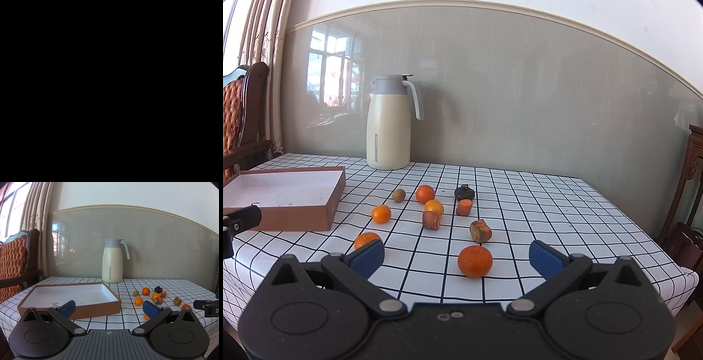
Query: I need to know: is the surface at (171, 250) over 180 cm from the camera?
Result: no
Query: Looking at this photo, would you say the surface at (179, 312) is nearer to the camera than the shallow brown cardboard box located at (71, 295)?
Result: yes
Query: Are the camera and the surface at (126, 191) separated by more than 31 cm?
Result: yes
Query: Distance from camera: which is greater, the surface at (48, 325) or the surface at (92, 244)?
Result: the surface at (92, 244)
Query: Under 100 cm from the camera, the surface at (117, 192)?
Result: yes
